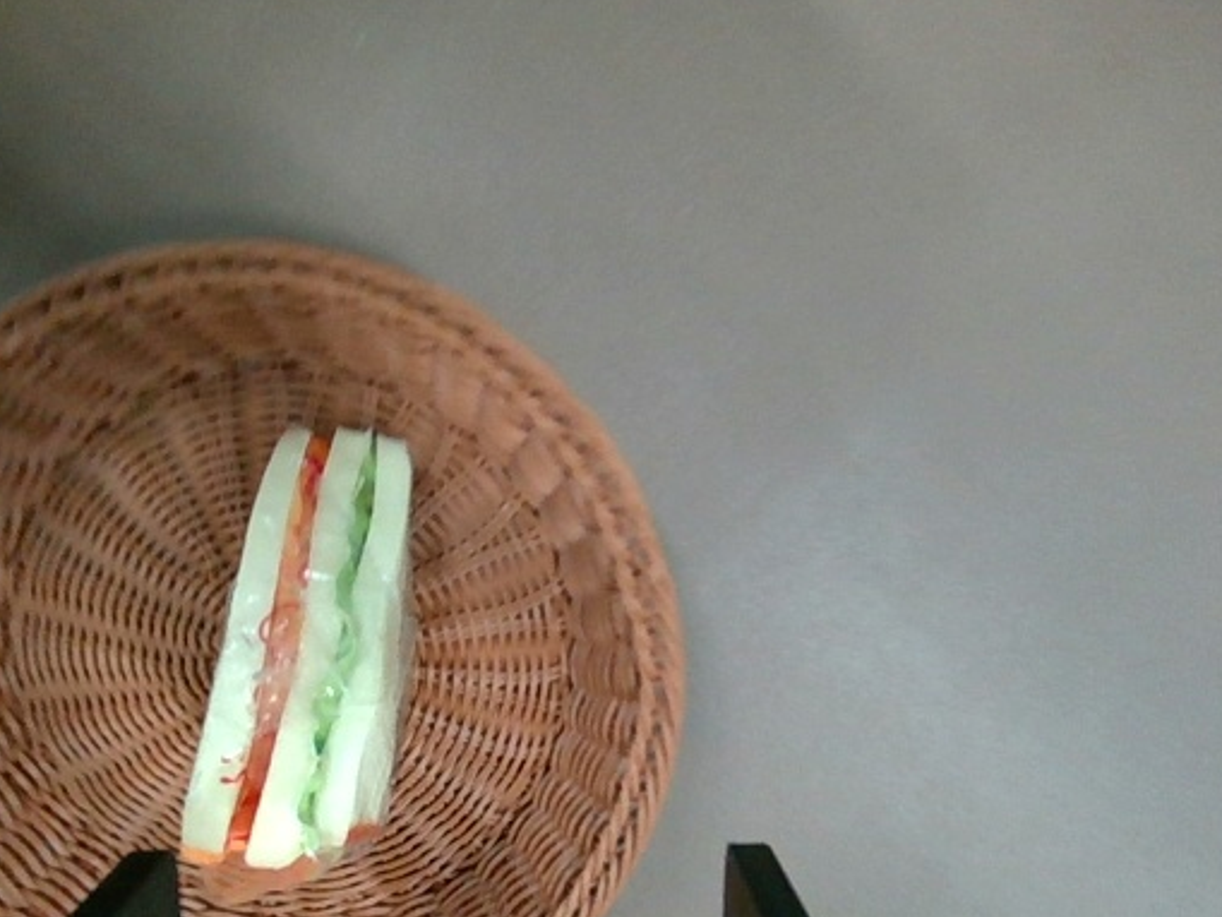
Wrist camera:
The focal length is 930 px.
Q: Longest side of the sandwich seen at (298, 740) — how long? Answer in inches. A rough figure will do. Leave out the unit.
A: 6
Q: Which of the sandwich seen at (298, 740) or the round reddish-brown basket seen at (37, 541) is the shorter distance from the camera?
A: sandwich
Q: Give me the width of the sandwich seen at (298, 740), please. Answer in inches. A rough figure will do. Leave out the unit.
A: 2
